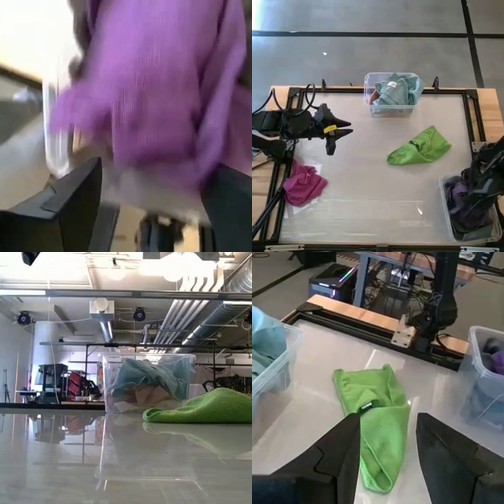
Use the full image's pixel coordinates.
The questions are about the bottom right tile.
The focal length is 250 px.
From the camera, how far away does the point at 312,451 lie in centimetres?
6.9

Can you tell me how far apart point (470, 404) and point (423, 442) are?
0.466 meters

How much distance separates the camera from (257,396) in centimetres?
35.3

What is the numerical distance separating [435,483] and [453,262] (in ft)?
1.992

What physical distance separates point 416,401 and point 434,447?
1.655ft

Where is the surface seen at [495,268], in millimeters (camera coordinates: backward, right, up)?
(-1586, 722, 671)

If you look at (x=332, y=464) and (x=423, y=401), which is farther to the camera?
(x=423, y=401)

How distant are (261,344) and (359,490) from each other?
0.299 metres

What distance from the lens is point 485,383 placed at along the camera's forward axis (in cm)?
47.9

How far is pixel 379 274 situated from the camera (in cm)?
258.9

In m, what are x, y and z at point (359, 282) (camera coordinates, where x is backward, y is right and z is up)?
(-1.719, -0.126, 0.644)

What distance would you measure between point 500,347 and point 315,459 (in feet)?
1.956

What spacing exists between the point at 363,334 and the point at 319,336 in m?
0.125

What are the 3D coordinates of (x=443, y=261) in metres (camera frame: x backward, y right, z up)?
(-0.582, 0.149, 0.264)

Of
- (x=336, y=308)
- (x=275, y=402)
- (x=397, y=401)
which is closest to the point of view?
(x=275, y=402)

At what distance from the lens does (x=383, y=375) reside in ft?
1.940

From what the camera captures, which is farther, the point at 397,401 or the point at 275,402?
the point at 397,401

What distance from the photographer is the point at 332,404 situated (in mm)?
527

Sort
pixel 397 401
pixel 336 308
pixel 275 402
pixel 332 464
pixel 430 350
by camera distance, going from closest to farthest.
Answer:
pixel 332 464
pixel 275 402
pixel 397 401
pixel 430 350
pixel 336 308

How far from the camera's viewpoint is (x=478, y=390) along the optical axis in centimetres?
49.8

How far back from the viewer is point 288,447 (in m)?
0.431

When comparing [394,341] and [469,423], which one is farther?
[394,341]

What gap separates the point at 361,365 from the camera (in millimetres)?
641
